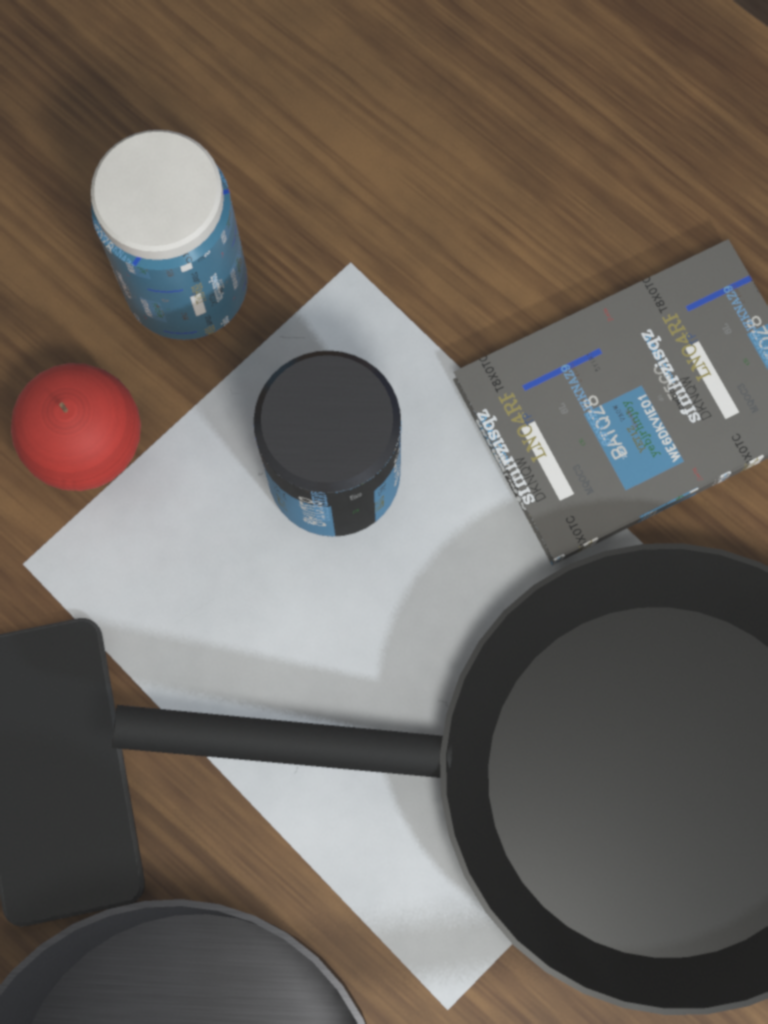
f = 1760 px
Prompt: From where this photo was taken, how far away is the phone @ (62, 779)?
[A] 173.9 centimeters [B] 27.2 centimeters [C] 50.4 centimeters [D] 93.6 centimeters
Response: D

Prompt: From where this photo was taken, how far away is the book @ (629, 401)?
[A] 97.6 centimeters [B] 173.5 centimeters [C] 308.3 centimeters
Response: A

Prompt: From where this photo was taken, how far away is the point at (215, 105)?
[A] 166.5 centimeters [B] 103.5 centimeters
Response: B

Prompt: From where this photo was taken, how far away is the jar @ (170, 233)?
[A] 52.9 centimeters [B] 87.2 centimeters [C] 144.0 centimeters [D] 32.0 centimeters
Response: B

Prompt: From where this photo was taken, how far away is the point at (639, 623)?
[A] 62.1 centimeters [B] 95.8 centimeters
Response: B

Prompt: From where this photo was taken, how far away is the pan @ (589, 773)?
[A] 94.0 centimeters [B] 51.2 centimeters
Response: A

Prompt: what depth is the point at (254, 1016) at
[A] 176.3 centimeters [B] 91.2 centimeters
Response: B

